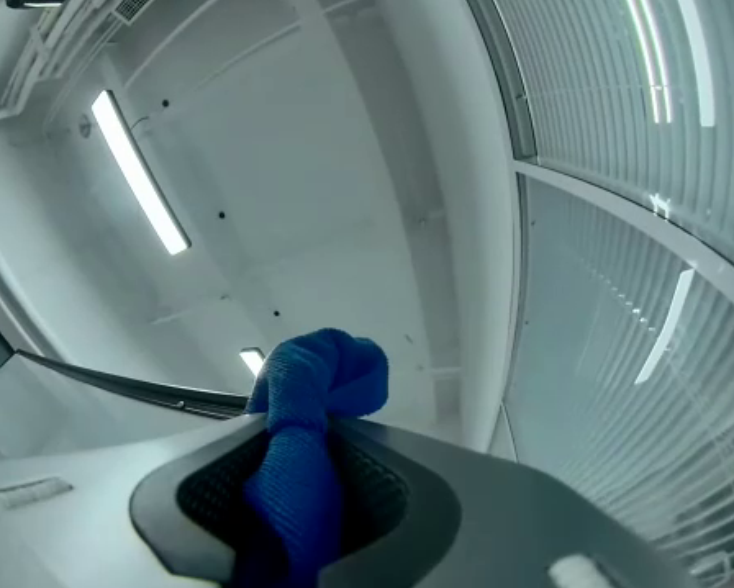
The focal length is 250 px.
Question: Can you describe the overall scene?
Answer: The camera looks up at a pale indoor ceiling with bright strip lights, and the wide lens makes the lines look curved. Glass panels with slatted blinds run along the right side. In the foreground, a bunched blue cloth sticks up by a dark grey part with an opening.

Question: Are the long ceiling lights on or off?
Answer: Switched on

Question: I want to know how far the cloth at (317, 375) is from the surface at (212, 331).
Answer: It's about 2.3 m.

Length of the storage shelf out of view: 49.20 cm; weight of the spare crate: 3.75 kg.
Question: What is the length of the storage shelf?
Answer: The storage shelf is 49.20 cm long.

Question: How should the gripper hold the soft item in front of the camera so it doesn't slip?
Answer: Pinch it firmly through a thick, bunched part and move it slowly so it doesn't slip or snag.

